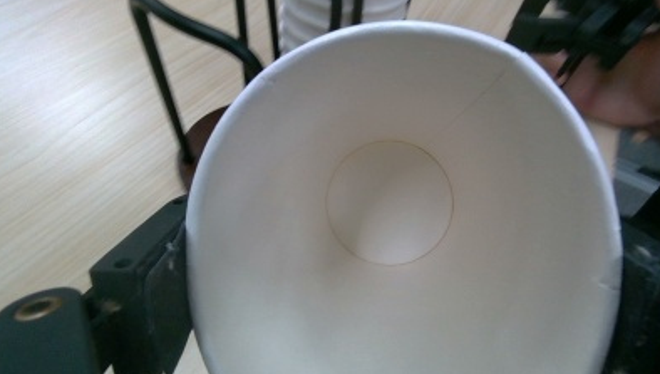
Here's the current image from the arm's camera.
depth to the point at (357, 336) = 100 mm
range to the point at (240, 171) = 81 mm
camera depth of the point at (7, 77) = 287 mm
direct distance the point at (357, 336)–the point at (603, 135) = 325 mm
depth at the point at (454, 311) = 96 mm
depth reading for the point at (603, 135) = 311 mm
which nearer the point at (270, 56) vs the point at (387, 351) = the point at (387, 351)
